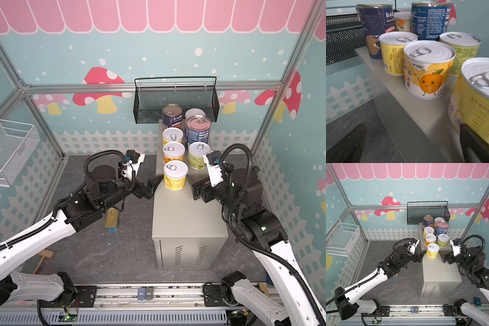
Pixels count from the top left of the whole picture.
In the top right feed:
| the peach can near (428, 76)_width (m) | 0.07 |
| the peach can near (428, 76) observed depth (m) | 0.12 |
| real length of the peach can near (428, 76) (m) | 0.09 |
